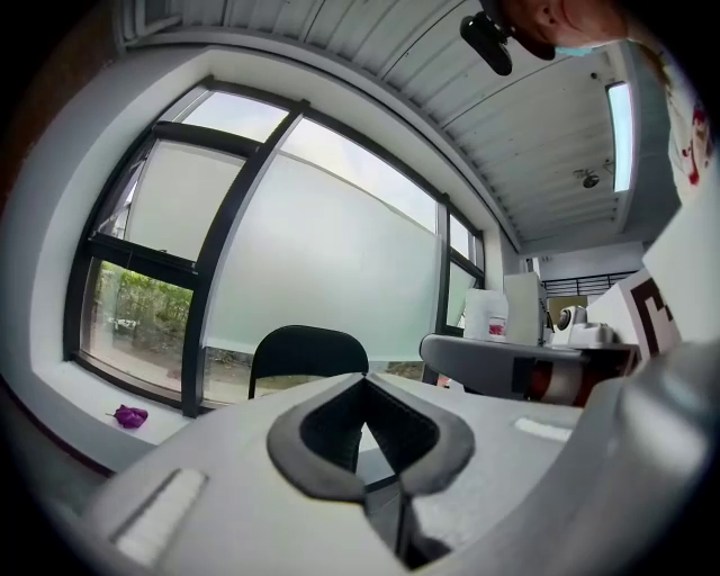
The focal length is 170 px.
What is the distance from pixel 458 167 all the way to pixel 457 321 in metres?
1.577

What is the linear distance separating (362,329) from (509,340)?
1.651 m

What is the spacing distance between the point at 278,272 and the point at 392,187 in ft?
3.834

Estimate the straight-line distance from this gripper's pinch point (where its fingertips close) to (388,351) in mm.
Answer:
1131

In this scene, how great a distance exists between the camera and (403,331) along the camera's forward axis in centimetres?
123.4

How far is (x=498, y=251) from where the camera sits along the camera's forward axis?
1.785 m

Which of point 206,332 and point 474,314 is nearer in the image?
point 206,332

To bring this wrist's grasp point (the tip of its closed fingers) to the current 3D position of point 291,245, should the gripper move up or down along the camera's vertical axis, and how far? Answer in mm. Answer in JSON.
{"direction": "up", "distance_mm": 287}

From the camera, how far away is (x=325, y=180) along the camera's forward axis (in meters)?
1.020

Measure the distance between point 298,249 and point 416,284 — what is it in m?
0.934

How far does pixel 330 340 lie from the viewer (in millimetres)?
613

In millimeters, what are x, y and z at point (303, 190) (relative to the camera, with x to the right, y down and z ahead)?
(-366, -604, 939)

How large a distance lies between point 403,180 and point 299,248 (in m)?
1.200

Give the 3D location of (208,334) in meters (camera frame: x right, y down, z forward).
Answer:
(-0.736, 0.224, 0.636)

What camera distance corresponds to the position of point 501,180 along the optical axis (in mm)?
1479

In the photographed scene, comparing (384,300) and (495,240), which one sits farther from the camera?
(495,240)

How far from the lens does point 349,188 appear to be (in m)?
1.108

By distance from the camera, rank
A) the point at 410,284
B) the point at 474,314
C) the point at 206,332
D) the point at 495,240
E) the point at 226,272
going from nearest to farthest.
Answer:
the point at 206,332 → the point at 226,272 → the point at 474,314 → the point at 410,284 → the point at 495,240

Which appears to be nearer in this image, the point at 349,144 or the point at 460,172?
the point at 349,144

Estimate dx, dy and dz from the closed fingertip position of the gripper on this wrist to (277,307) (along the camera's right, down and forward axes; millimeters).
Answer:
(-448, 49, 714)

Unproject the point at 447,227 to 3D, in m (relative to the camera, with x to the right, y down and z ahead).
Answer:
(0.843, -0.599, 1.536)

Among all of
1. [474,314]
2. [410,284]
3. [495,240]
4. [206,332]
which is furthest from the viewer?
[495,240]

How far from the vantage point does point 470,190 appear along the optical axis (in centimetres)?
148.3

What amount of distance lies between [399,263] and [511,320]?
1458 mm

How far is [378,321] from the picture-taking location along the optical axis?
1.129 m

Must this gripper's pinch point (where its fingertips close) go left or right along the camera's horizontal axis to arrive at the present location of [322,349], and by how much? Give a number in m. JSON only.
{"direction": "left", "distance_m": 0.154}

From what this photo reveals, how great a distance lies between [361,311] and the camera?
3.518 ft
